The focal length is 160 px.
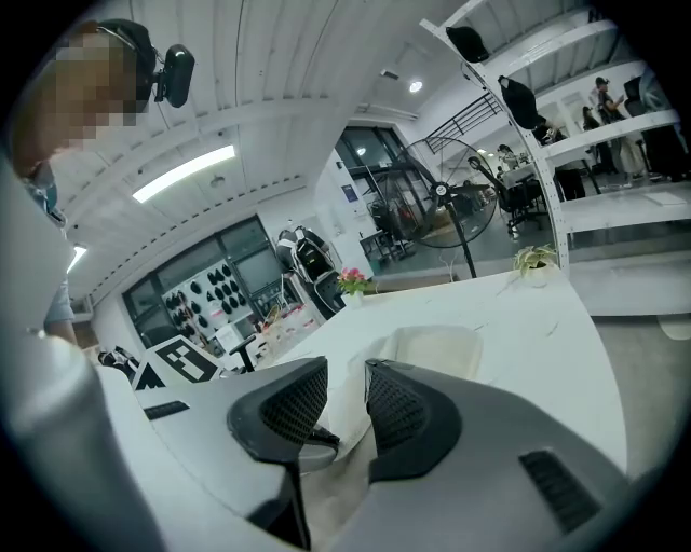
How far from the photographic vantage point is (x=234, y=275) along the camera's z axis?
112.36 inches

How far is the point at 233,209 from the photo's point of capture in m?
2.583

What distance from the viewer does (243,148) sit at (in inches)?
63.99

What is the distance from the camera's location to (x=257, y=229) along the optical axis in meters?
3.097

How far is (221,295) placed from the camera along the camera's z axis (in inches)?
107.19

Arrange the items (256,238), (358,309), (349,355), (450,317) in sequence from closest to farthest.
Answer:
(450,317) → (349,355) → (358,309) → (256,238)

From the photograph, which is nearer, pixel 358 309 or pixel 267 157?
pixel 358 309

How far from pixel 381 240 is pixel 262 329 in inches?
125.28

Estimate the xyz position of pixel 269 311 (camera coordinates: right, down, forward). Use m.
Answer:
(-1.522, 0.647, 3.024)

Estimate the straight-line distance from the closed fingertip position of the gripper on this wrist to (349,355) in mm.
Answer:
278

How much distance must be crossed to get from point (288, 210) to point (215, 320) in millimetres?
2442

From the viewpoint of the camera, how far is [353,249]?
311.9cm

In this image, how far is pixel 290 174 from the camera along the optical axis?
284.6 cm

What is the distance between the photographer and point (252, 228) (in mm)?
3057

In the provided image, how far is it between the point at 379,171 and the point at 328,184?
2094mm

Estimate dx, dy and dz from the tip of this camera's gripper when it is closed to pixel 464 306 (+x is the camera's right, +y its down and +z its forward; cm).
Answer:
(26.1, 0.8, 19.6)

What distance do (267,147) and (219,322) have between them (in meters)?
2.828

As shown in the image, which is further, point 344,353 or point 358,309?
point 358,309

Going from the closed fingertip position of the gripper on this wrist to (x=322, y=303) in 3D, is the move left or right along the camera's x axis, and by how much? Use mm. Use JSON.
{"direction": "left", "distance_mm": 238}

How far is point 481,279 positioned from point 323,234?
2.836 m

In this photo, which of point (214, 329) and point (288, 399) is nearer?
point (288, 399)

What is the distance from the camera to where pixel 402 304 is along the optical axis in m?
0.466

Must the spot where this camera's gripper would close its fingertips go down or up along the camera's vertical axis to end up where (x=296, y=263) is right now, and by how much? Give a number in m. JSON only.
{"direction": "up", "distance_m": 0.193}

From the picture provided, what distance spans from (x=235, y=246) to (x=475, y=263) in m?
3.899

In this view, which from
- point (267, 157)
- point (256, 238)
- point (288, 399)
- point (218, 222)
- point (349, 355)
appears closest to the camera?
point (288, 399)

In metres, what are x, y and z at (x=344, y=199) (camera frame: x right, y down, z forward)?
(-0.031, -1.830, 3.575)

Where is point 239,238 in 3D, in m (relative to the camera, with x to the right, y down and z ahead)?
(-2.190, -0.813, 2.939)
